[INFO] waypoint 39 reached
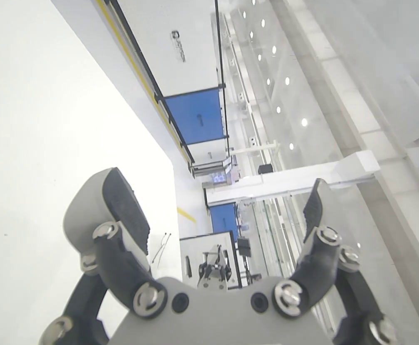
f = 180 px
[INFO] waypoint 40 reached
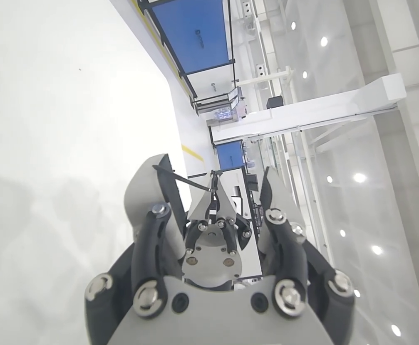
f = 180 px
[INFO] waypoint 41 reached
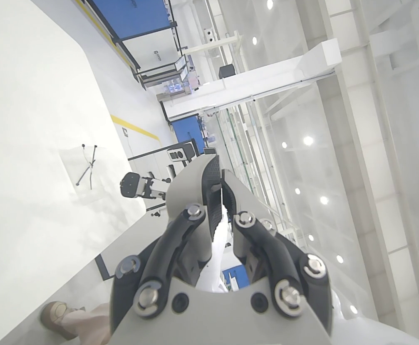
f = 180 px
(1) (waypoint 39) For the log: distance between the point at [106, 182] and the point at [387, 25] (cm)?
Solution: 439 centimeters.
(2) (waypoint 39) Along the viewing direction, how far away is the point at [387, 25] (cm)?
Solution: 259 centimeters.
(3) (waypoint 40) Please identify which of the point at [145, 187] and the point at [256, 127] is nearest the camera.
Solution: The point at [145, 187].
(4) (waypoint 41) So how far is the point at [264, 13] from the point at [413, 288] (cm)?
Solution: 561 centimeters.
